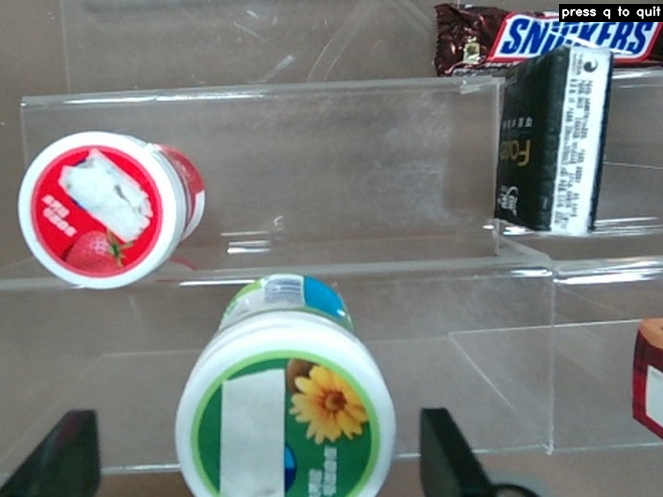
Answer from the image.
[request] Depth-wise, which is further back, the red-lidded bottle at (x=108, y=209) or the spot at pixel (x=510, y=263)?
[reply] The spot at pixel (x=510, y=263), by depth.
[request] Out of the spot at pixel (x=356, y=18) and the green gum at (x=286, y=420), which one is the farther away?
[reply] It would be the spot at pixel (x=356, y=18).
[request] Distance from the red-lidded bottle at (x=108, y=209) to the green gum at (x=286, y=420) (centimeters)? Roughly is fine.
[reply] Straight line: 10cm.
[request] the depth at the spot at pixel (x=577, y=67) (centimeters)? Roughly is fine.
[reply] Estimated at 22cm.
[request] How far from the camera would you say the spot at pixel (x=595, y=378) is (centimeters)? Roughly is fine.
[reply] Looks like 24cm.
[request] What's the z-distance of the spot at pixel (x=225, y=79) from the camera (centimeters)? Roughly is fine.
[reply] 35cm, roughly.
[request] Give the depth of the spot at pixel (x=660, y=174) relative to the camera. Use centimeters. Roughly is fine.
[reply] 35cm or so.
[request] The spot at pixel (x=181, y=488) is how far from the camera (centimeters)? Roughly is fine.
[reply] It's 38cm away.
